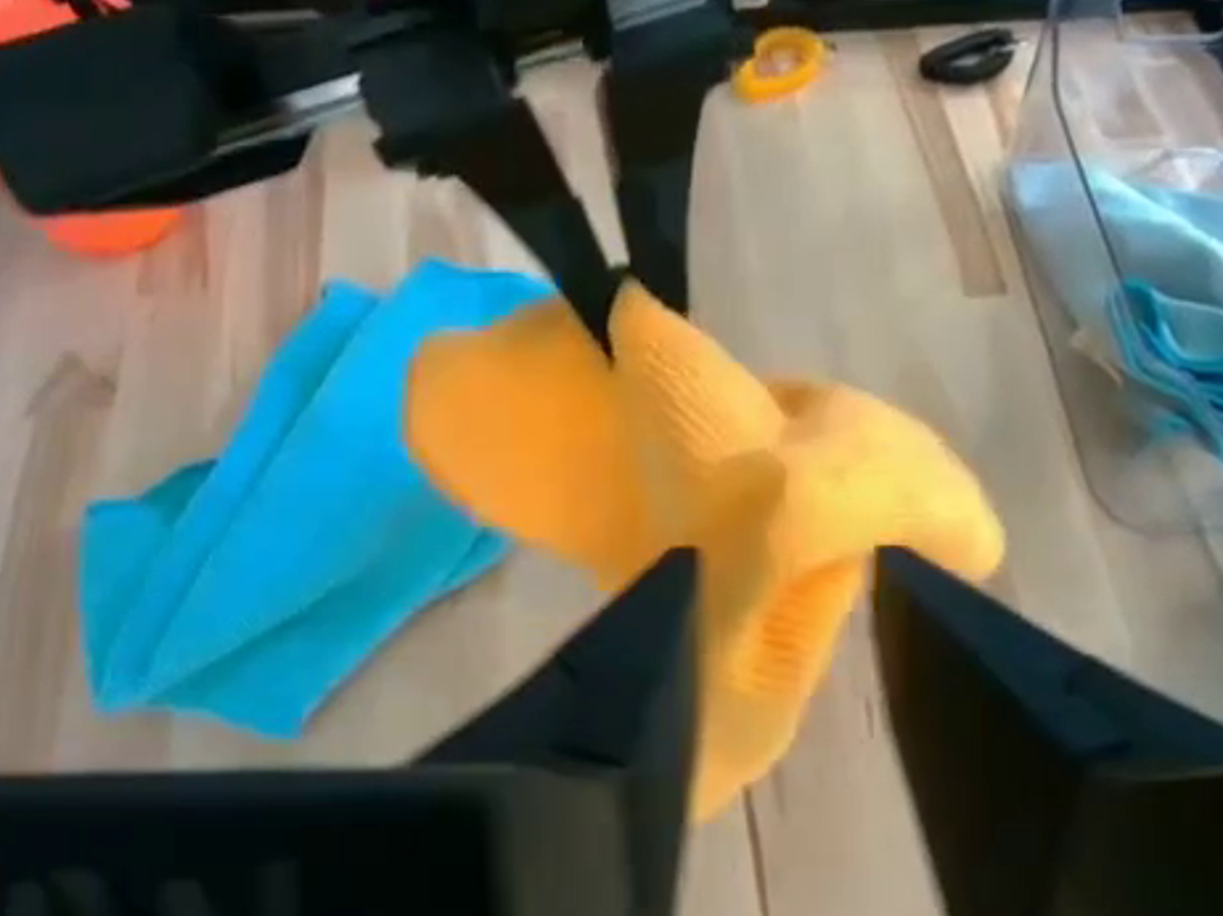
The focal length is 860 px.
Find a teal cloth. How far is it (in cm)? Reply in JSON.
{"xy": [263, 567], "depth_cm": 31.6}
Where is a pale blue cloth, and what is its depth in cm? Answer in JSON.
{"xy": [1197, 329], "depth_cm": 35.8}
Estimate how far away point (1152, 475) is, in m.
0.401
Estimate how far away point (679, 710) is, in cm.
8.4
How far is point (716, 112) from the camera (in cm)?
49.5
